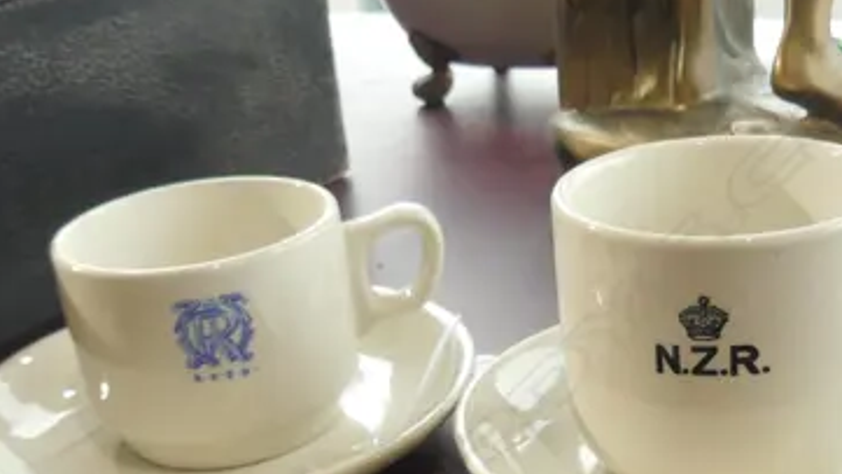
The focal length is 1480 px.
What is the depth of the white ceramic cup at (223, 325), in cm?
43.5
